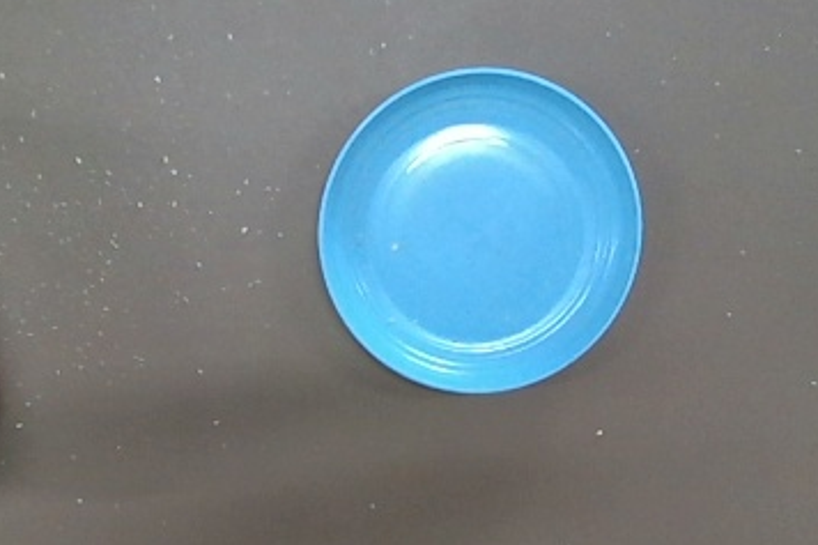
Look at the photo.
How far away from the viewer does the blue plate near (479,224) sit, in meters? The z-distance from the camera to the blue plate near (479,224) is 0.557 m.
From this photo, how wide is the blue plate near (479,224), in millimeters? The span of the blue plate near (479,224) from edge to edge is 196 mm.
